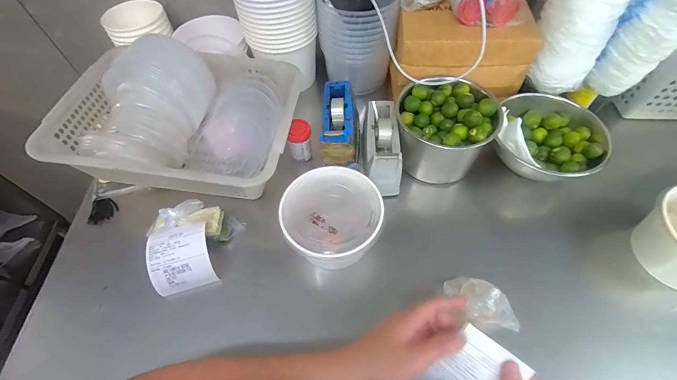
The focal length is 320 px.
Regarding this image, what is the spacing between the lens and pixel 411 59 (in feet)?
1.691

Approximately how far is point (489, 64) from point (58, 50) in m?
0.863

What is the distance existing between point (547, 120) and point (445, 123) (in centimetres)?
17.7

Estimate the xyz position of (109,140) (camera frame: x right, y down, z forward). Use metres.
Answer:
(-0.319, -0.068, 0.448)

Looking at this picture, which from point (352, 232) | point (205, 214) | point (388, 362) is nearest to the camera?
point (388, 362)

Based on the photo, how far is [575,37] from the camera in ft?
1.510

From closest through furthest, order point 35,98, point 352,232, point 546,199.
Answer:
point 352,232 < point 546,199 < point 35,98

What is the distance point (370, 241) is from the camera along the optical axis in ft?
1.297

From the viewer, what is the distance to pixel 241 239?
55.0cm

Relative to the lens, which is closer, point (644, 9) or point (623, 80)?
point (644, 9)

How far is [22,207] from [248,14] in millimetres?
1249

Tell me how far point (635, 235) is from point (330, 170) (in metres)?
0.449

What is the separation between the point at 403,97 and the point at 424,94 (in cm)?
3.5

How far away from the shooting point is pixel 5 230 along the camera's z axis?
1180 millimetres

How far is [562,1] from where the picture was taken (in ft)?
1.480

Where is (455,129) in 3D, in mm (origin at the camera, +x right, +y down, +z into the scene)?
(172, -90, 472)

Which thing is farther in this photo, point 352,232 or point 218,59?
point 218,59

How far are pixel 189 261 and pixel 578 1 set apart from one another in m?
0.632

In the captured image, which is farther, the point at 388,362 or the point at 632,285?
the point at 632,285

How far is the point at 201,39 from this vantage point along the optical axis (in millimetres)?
563

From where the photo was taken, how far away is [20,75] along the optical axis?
28.34 inches

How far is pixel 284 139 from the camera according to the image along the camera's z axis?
1.555ft

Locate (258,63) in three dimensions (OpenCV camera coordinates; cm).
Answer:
(-14.5, -23.1, 58.5)
